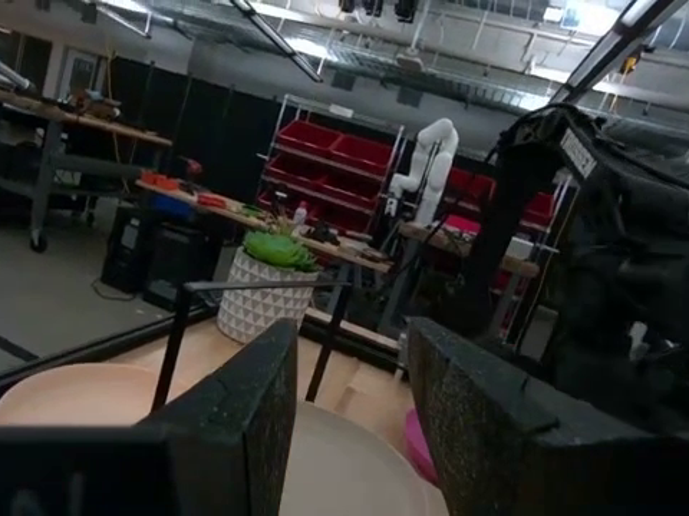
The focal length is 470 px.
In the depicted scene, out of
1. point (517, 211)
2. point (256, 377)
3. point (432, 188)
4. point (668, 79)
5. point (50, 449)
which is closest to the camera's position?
point (50, 449)

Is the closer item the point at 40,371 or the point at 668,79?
the point at 40,371

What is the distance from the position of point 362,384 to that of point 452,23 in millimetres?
3973

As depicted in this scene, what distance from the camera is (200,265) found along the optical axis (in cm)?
282.1

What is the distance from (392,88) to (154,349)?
14.983ft

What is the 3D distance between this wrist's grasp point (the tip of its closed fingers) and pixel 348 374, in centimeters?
61.2

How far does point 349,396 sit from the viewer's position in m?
0.633

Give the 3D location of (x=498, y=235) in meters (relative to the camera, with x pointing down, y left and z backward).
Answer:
(-0.032, -0.220, -0.679)

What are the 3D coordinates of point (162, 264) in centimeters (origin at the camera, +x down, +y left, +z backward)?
(4.0, 112.8, -281.6)

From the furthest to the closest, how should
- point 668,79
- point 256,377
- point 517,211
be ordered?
point 668,79, point 517,211, point 256,377

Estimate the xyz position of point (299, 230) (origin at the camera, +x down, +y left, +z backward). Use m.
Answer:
(-0.169, 0.278, -2.812)

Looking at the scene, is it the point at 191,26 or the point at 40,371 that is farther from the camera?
the point at 191,26

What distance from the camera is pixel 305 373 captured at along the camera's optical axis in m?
0.646

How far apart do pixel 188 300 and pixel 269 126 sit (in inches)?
159.66

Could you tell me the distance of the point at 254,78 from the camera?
4.702 metres

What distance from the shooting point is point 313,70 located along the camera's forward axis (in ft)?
15.326

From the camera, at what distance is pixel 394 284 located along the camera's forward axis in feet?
8.368

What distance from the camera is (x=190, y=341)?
0.638 m

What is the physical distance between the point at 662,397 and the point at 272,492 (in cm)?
39.6

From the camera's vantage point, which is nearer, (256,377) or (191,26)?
(256,377)

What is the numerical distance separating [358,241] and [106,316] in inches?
61.65

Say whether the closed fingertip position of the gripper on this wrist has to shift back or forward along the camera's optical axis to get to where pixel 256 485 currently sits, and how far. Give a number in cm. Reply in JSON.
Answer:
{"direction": "back", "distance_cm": 4.4}

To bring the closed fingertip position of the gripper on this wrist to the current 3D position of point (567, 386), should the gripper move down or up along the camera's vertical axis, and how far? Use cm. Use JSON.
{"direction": "down", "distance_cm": 8.7}

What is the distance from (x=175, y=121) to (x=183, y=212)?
5.441ft

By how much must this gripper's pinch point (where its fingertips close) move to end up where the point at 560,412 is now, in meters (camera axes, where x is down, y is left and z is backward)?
(0.001, -0.026, 0.045)

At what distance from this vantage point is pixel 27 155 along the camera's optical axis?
3305 mm

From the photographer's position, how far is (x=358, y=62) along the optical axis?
14.971 feet
